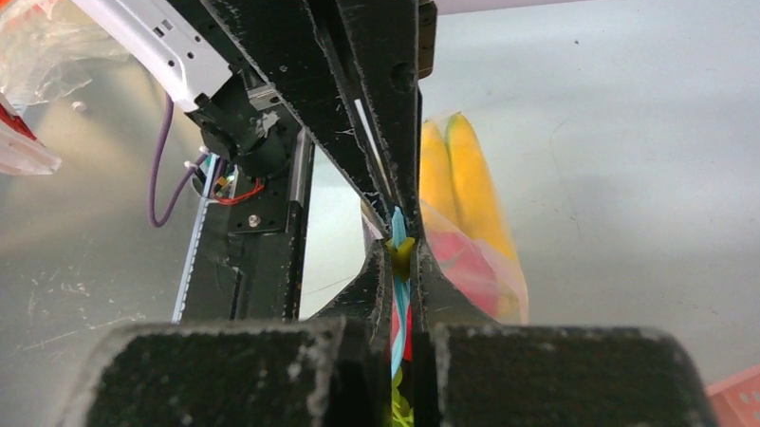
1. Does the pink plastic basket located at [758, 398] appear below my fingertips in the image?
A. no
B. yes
B
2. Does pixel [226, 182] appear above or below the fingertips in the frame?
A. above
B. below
A
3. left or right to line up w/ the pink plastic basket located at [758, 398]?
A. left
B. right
B
